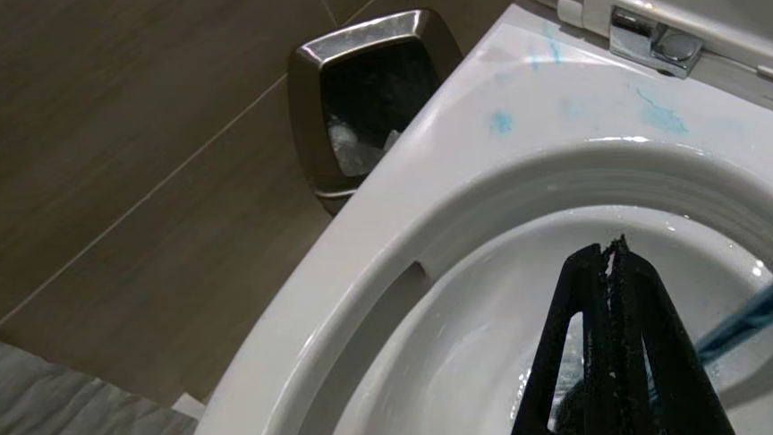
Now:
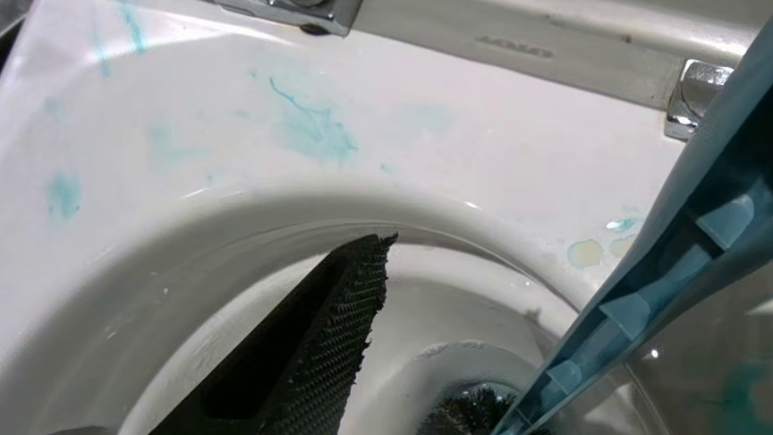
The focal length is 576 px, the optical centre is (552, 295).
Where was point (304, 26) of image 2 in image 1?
[660, 70]
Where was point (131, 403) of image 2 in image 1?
[456, 264]
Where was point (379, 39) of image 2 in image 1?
[703, 84]
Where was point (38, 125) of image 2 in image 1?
[488, 85]
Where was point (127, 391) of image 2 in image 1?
[460, 254]
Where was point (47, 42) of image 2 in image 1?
[500, 47]
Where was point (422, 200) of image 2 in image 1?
[721, 162]
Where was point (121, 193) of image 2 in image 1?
[537, 127]
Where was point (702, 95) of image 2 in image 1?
out of view
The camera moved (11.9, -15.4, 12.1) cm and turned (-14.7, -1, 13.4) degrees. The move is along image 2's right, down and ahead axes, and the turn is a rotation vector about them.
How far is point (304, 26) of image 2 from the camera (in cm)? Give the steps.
Same point in image 1: (660, 70)
Lens distortion: small
With the camera's turn undone = (660, 70) rotated by (14.7, 1, -13.4) degrees = (605, -149)
Shift in x = 605 − 304 = 301 px
Pixels from centre = 605 − 552 = 53 px
Depth = (focal length × move right − pixels from centre × move ahead) ÷ shift = (576 × 11.9 − 53 × 12.1) ÷ 301 = (6854.4 − 641.3) ÷ 301 = 6213.1 ÷ 301 = 20.6 cm
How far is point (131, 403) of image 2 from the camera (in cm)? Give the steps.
Same point in image 1: (456, 264)
Lens distortion: too large to triangulate
Depth by eye ≈ 25.8 cm
